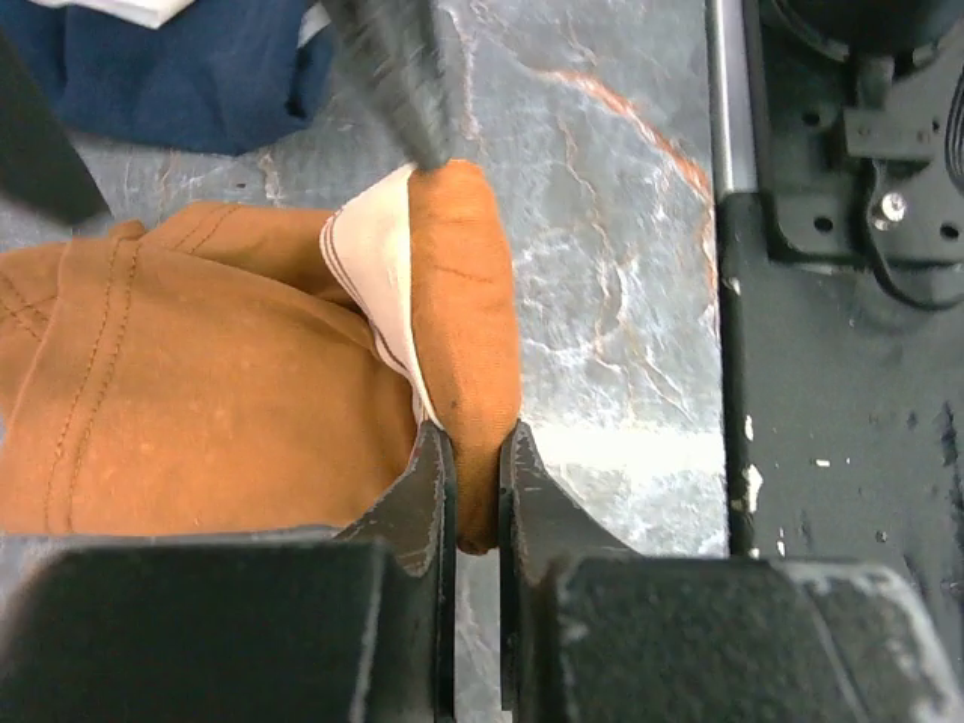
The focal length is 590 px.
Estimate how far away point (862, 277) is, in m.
0.19
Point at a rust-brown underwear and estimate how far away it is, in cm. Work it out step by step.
Pixel: (196, 392)
Opposite edges: (260, 208), (260, 529)
Size in the image = 529 - 208 = 321 px
True size ≈ 9.2 cm
Depth = focal length × true size / size in the image = 590 × 9.2 / 321 = 16.9 cm
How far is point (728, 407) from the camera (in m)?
0.18
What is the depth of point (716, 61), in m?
0.21
